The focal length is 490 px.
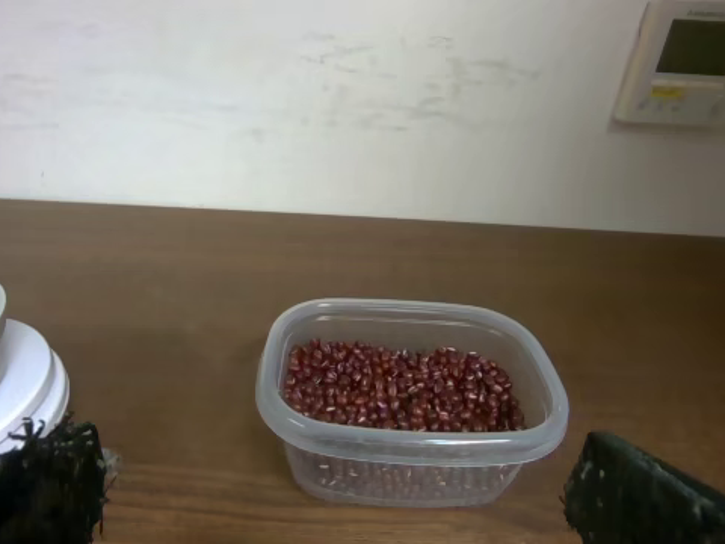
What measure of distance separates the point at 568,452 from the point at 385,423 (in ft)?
0.452

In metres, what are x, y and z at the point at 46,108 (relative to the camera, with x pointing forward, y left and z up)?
(0.550, 0.367, 0.190)

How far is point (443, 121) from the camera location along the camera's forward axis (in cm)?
57.7

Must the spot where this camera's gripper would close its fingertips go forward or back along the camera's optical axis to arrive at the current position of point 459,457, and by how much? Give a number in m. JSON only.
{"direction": "forward", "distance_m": 0.132}

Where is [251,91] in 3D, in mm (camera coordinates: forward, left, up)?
(551, 126, 205)

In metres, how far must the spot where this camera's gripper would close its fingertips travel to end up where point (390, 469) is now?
0.163

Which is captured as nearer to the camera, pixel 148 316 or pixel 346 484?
pixel 346 484

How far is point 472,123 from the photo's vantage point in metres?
0.579

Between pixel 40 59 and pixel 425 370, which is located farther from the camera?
pixel 40 59

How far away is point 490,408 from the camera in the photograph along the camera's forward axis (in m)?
0.285

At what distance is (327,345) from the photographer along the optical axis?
0.310m

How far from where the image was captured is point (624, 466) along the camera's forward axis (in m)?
0.083

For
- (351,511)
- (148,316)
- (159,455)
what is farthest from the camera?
(148,316)

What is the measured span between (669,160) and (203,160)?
1.875ft

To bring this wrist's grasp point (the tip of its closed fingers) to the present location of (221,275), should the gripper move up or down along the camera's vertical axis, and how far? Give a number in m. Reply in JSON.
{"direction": "up", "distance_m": 0.031}

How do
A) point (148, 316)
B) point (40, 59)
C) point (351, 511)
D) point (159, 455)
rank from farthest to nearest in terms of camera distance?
1. point (40, 59)
2. point (148, 316)
3. point (159, 455)
4. point (351, 511)

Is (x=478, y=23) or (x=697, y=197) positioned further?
(x=697, y=197)

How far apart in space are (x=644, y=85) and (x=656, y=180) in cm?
12.6

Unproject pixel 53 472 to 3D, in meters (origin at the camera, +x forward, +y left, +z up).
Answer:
(0.076, 0.049, -0.032)

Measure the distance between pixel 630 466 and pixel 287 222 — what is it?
542mm

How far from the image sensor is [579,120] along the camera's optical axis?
583mm

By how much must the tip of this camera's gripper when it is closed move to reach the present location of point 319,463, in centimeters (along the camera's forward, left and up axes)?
(14.9, 1.8, -6.1)

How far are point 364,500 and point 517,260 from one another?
367mm

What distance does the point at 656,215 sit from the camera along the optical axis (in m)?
0.647

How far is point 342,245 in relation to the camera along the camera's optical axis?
0.555 metres

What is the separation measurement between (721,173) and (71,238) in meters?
0.777

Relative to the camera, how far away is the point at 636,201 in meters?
0.637
